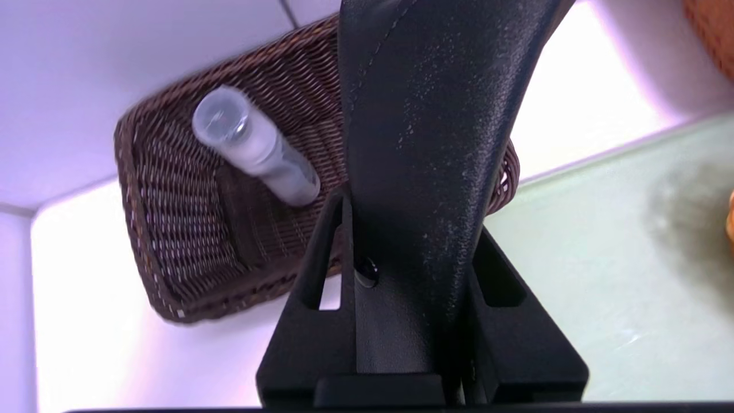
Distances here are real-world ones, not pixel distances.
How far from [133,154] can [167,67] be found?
0.270 feet

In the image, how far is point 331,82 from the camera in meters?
0.36

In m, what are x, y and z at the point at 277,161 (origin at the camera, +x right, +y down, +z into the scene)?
(-0.068, -0.036, 0.281)

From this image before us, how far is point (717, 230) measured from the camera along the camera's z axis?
0.31 m

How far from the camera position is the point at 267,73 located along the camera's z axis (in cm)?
32.4

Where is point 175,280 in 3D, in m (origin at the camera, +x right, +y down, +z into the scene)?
(-0.156, 0.058, 0.301)

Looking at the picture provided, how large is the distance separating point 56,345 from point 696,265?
2.102 ft

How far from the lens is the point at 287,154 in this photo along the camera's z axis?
29.2 cm

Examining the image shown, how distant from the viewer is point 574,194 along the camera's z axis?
1.109 ft

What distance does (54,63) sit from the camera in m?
0.28

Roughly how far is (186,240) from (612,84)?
43.1 cm

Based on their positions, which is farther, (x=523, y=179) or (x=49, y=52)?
(x=523, y=179)

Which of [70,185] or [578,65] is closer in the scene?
[578,65]

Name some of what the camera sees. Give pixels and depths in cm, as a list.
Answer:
- translucent white bottle [258,147]: 25.7 cm

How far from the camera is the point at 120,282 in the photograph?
41.4cm

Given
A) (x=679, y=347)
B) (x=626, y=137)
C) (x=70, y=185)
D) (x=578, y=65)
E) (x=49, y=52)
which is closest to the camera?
(x=49, y=52)

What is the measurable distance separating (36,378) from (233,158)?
383 millimetres

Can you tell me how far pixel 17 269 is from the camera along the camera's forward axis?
42.0 centimetres
